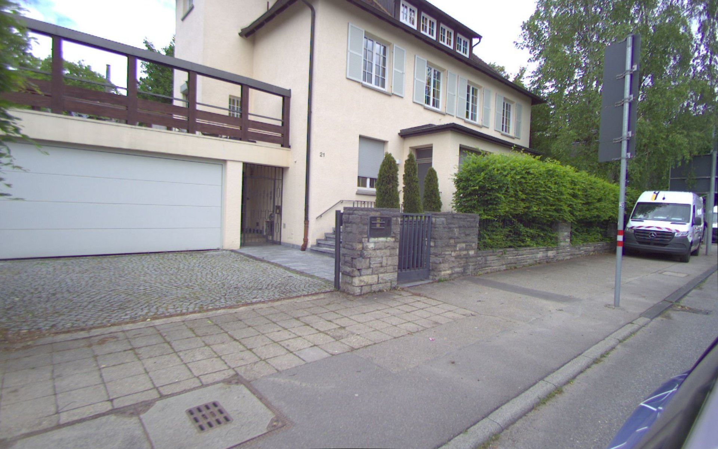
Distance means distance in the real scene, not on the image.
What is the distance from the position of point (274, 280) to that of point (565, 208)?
8.93m

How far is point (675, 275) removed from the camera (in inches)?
385

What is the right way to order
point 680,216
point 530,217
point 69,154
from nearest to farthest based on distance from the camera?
point 69,154 < point 530,217 < point 680,216

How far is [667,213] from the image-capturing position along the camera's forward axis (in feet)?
48.8

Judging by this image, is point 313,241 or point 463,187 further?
point 313,241

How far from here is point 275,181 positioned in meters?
12.8

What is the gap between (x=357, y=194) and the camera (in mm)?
12237

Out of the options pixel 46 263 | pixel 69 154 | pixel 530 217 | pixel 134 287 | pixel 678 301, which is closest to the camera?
pixel 134 287

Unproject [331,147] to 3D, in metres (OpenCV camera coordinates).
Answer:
(-0.71, -2.16, 11.44)

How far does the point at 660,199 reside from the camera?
1450 cm

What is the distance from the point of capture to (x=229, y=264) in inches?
327

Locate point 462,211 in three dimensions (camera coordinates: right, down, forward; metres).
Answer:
(2.39, -0.19, 8.25)

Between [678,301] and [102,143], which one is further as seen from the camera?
[102,143]

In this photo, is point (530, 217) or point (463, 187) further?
point (530, 217)

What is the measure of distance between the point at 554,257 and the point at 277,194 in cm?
911

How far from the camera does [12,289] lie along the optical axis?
5709 millimetres

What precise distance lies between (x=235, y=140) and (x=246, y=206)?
1947 mm

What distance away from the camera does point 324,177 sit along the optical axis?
37.2ft

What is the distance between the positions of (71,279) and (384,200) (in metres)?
6.87

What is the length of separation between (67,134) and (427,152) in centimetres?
1042

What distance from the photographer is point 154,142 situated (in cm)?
946

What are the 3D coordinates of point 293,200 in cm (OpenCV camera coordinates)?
(-196, -61, 1191)

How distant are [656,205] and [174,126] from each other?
18.1m
